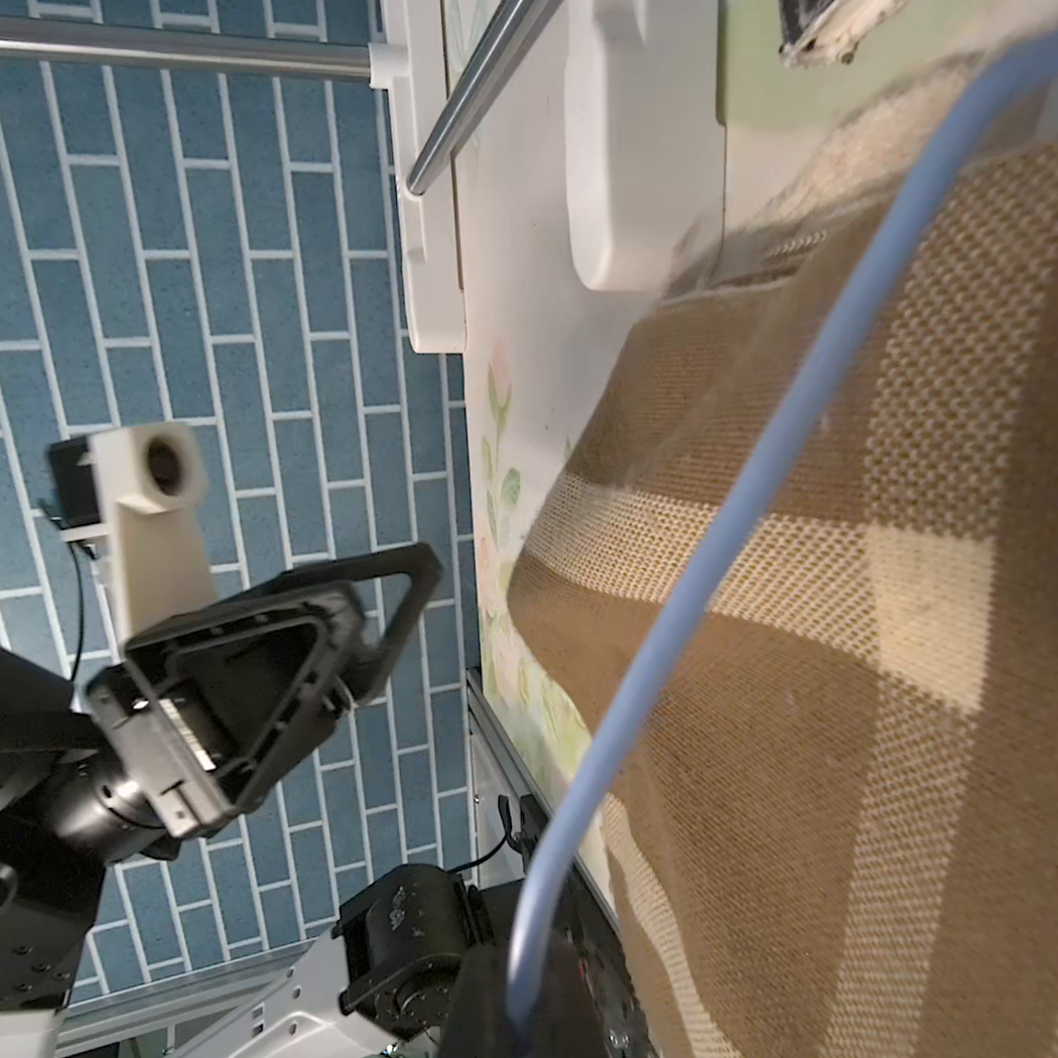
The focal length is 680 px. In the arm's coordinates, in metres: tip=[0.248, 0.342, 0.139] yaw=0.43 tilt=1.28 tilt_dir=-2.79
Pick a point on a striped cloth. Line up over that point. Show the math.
Striped cloth: at (1028, 821)
Where the gripper would land: (922, 863)
Gap right in the image ~ 0.012 m
Gap up in the image ~ 0.017 m
Image right, in the arm's axes = (cos(yaw), sin(yaw)) = (cos(0.43), sin(0.43)) = (0.909, 0.417)
Image up, in the arm's axes = (-sin(yaw), cos(yaw)) = (-0.417, 0.909)
Move = gap right * image right + gap up * image up = 0.012 * (0.909, 0.417) + 0.017 * (-0.417, 0.909) = (0.004, 0.020) m
Target = tip + move = (0.248, 0.342) + (0.004, 0.020) = (0.252, 0.362) m
Distance to move = sqrt(0.004**2 + 0.020**2) = 0.02040 m
Lined up before moving (within 0.02 m)? 0.02040 >= 0.02, so no
